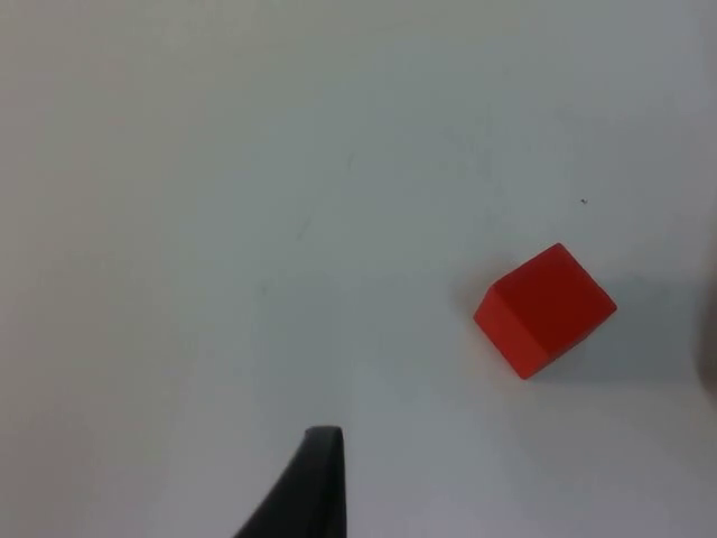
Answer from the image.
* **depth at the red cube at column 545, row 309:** 363 millimeters
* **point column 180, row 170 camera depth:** 447 millimeters
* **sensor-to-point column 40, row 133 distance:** 453 millimeters
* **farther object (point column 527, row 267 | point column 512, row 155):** Point column 512, row 155
